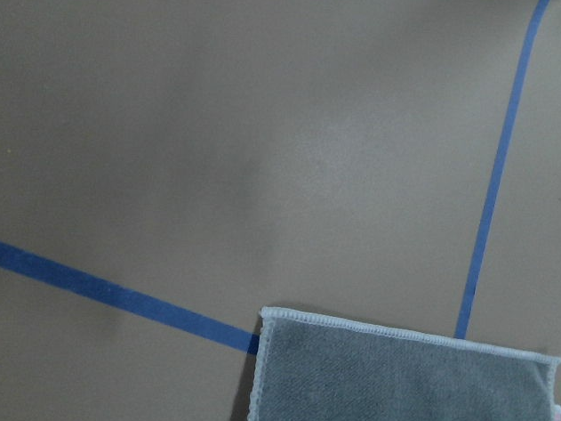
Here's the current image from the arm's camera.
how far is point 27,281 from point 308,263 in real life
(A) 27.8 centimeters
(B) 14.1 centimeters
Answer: (B)
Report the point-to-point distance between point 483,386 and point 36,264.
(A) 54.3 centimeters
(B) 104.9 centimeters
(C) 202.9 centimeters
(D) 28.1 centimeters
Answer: (D)
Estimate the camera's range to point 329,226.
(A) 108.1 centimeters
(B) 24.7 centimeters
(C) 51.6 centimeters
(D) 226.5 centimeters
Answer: (B)
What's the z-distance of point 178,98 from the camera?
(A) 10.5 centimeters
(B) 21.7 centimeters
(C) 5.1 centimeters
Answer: (B)
